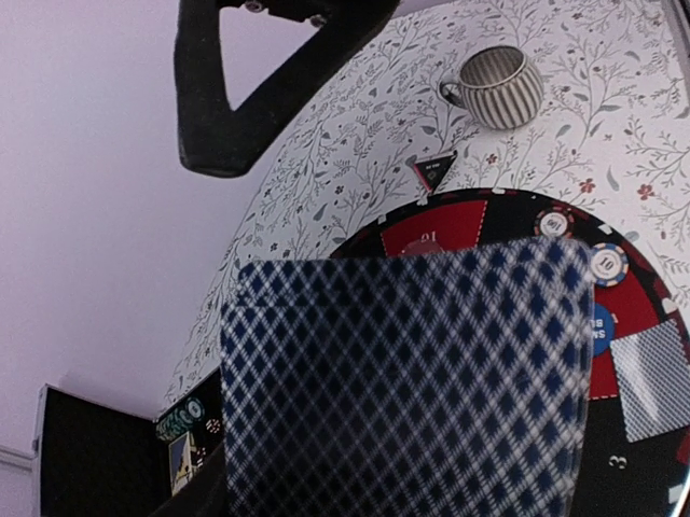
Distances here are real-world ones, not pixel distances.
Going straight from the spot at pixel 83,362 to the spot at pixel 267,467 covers 62.2 cm.
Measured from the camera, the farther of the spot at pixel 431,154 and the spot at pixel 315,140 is the spot at pixel 315,140.
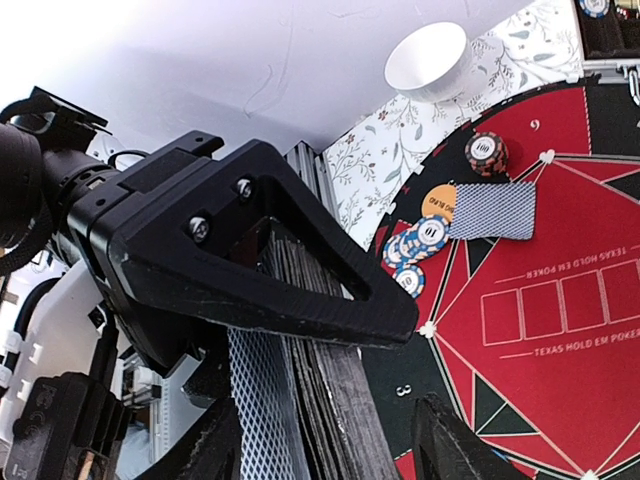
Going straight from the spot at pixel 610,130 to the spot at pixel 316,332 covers 33.7 cm.
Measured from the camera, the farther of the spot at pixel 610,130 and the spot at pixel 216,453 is the spot at pixel 610,130.
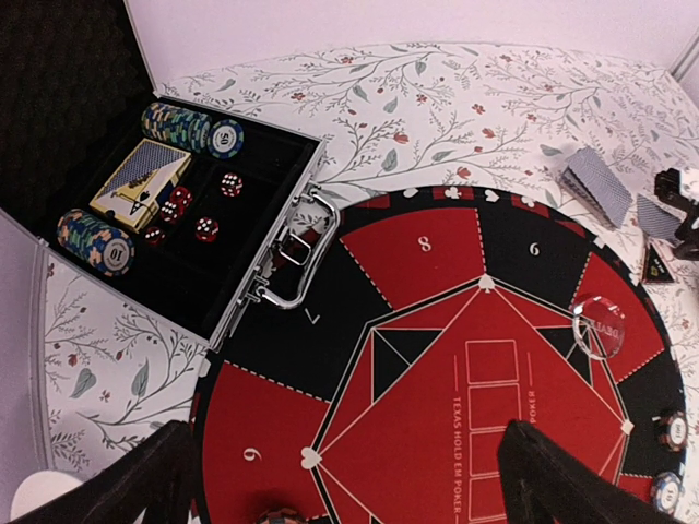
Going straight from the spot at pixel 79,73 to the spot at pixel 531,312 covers 45.1 cm.
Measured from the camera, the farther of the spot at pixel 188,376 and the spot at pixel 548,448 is the spot at pixel 188,376.
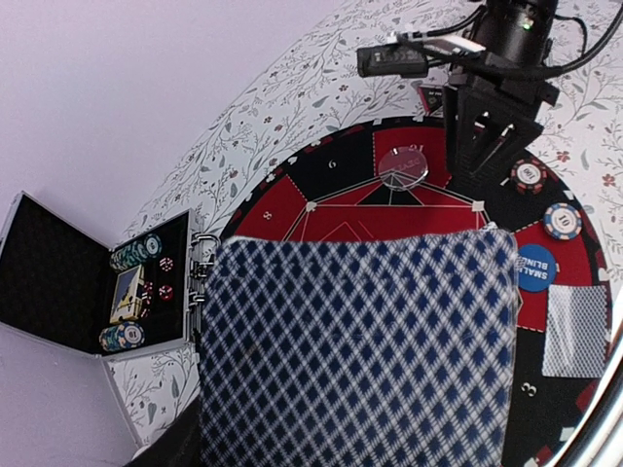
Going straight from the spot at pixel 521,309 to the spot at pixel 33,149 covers 70.7 cm.
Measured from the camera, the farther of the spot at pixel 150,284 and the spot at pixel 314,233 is the spot at pixel 150,284.
